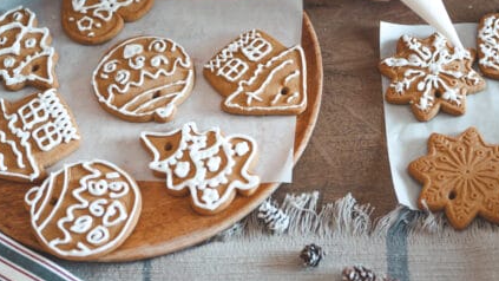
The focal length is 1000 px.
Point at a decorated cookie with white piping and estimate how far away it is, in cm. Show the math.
Location: (204, 165)
Edge pixels: (144, 145), (260, 182)
Size in pixels = sqrt((260 - 144)^2 + (182 - 145)^2) = 122 px
Physical size: about 9.3 cm
Depth = focal length * physical size / size in pixels = 1000 * 9.3 / 122 = 76.2 cm
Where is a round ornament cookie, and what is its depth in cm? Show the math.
Location: (84, 209)
Edge pixels: (33, 227), (139, 191)
Size in pixels = sqrt((139 - 33)^2 + (227 - 191)^2) = 112 px
Physical size: about 8.4 cm
Depth = focal length * physical size / size in pixels = 1000 * 8.4 / 112 = 75.0 cm
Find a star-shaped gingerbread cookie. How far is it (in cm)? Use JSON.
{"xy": [466, 178], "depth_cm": 75.4}
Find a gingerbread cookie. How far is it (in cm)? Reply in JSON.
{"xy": [23, 138], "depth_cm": 78.7}
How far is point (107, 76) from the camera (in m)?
0.826
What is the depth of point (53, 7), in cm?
88.7
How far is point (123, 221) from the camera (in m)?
0.747
